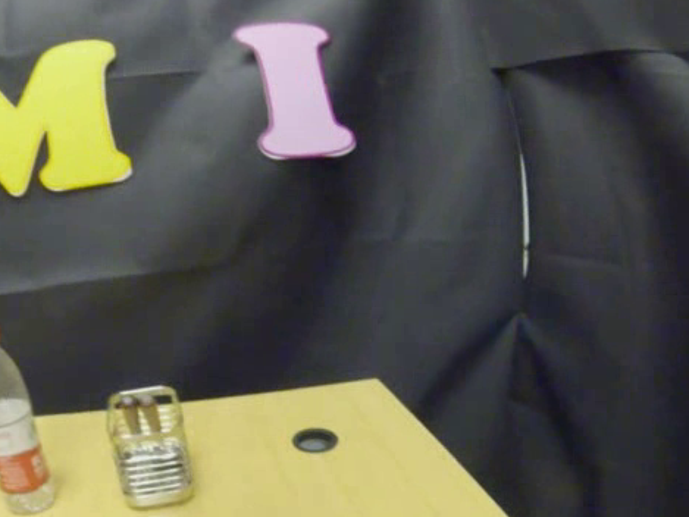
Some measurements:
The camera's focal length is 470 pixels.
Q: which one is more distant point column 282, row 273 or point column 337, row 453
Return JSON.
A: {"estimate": "point column 282, row 273"}
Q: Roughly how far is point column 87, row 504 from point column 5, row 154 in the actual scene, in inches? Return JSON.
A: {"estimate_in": 25.6}
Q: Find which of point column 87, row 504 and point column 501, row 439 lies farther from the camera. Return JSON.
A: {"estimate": "point column 501, row 439"}
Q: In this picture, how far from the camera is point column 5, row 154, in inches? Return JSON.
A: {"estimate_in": 24.9}
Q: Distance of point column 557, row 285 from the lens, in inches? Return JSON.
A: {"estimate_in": 31.5}
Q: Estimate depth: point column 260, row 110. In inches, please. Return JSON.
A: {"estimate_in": 30.4}
